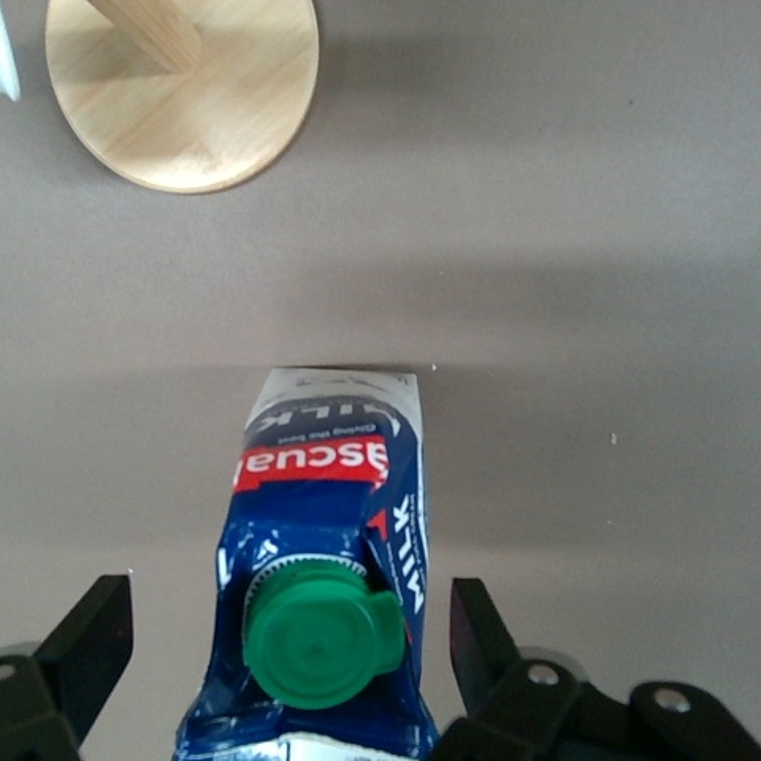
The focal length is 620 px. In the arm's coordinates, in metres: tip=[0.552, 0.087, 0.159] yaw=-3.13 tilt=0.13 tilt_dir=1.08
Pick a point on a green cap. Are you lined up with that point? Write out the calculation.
Green cap: at (321, 633)
Spot straight below the gripper: (289, 619)
Gap right in the image ≈ 0.011 m
Gap up in the image ≈ 0.016 m (measured parallel to the ground, though from here the point appears below the landing spot)
Image right, in the arm's axes = (cos(yaw), sin(yaw)) = (cos(-3.13), sin(-3.13)) = (-1.000, -0.012)
Image up, in the arm's axes = (-sin(yaw), cos(yaw)) = (0.012, -1.000)
Move = gap right · image right + gap up · image up = 0.011 · (-1.000, -0.012) + 0.016 · (0.012, -1.000) = (-0.011, -0.016) m
Target = tip + move = (0.552, 0.087) + (-0.011, -0.016) = (0.541, 0.071) m
Distance to move = √((-0.011)² + (-0.016)²) = 0.019 m
Lined up (within 0.02 m)? 0.019 < 0.02, so yes
